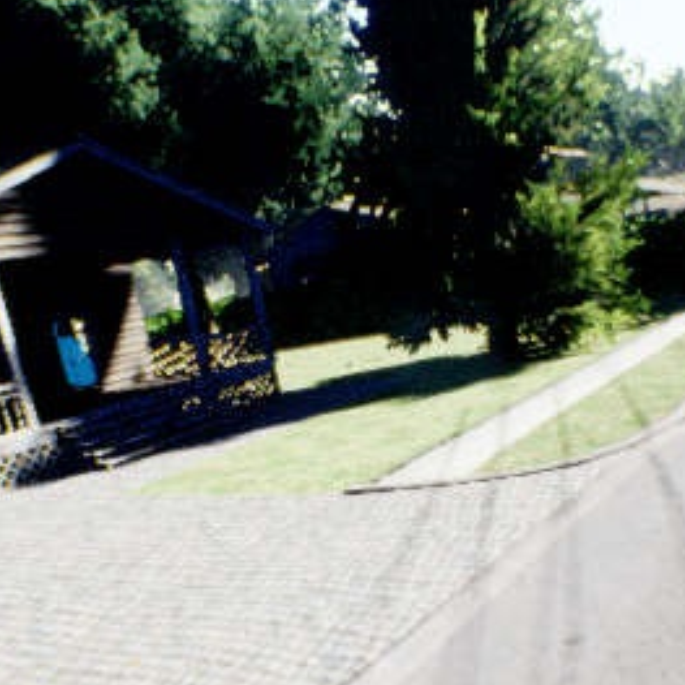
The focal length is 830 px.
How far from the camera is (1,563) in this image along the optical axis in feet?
36.7

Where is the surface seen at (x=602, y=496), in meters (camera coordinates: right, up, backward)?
(2.81, -1.69, -8.66)

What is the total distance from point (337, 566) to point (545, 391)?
830 centimetres

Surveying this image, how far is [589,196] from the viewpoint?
69.7 ft

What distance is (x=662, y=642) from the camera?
528cm

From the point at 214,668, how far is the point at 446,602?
194 centimetres

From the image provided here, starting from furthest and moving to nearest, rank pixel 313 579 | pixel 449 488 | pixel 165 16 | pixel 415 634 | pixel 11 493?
pixel 165 16 > pixel 11 493 > pixel 449 488 > pixel 313 579 > pixel 415 634

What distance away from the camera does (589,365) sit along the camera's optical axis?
1730 centimetres

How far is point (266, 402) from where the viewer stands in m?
23.0

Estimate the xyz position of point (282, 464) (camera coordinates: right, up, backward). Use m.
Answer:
(-0.98, -2.16, -13.99)

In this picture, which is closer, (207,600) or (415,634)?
(415,634)

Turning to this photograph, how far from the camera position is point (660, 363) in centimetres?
1584

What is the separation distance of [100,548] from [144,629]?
3.64 metres

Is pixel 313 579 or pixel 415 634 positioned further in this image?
pixel 313 579

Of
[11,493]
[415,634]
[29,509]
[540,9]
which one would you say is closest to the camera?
[415,634]

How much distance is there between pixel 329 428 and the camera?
16672 millimetres

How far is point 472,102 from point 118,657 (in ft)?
53.1

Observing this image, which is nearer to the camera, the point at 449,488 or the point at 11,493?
the point at 449,488

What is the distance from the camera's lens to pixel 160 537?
10.8 metres

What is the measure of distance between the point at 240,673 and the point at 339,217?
39.6 meters

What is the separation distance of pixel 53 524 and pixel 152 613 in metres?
5.65

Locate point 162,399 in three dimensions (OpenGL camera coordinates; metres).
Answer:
(-4.17, -1.50, -19.84)

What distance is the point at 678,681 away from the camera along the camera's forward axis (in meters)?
4.76
